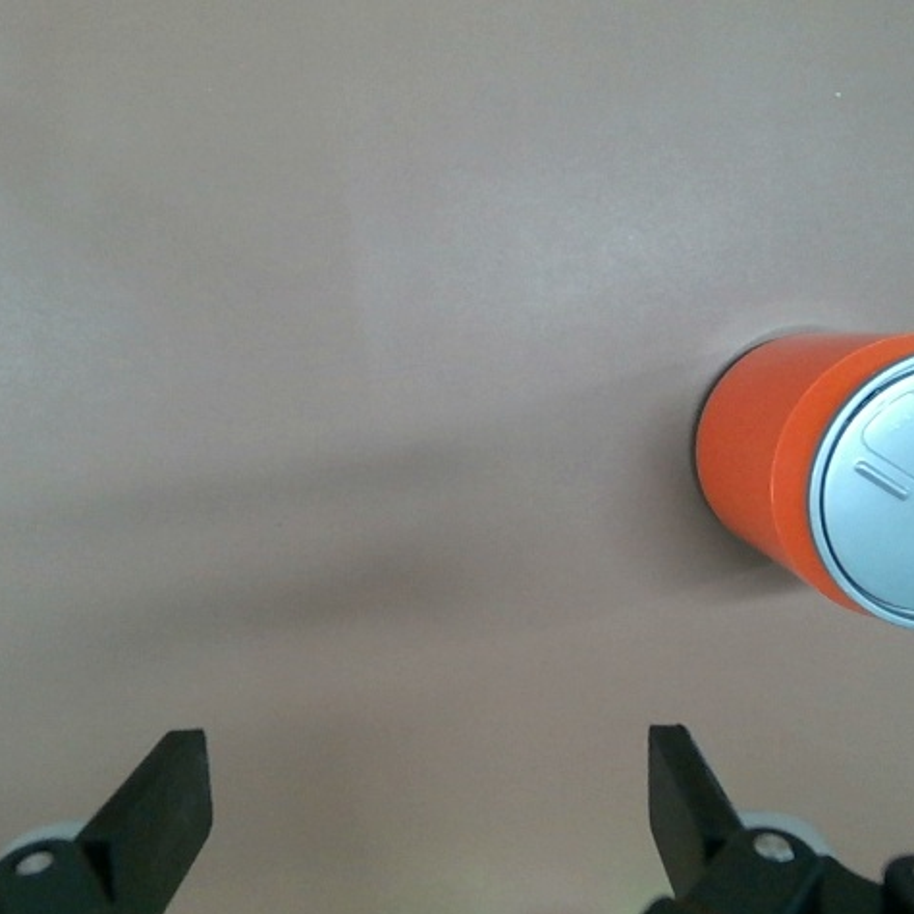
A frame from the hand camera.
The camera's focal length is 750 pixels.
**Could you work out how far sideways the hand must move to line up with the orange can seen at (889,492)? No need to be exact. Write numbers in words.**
Right: two hundred forty-nine millimetres.

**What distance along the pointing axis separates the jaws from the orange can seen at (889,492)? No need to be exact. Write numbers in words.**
Two hundred sixty-three millimetres.

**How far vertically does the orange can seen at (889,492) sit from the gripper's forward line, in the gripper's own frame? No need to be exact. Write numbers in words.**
Up: fourteen millimetres.

